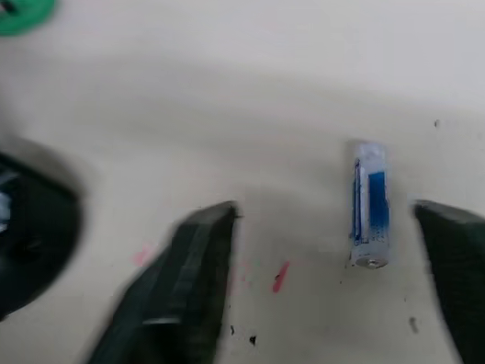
Operator: Working up from the photo's lower edge, would the battery seen at <369, 230> be met sooner than the green disc?
Robot: yes
Operator: Were the two exactly the same model, which would appear tinier in this gripper's view, the green disc or the battery seen at <369, 230>?
Robot: the green disc
Operator: To tow the battery seen at <369, 230> closer to the centre of the photo, which side of it should the rope be tied to, left or right?
Robot: left
Operator: If the battery seen at <369, 230> and the green disc swapped places, would the battery seen at <369, 230> end up farther right in the picture?
Robot: no
Operator: Is the right half of the image free of the green disc?
Robot: yes
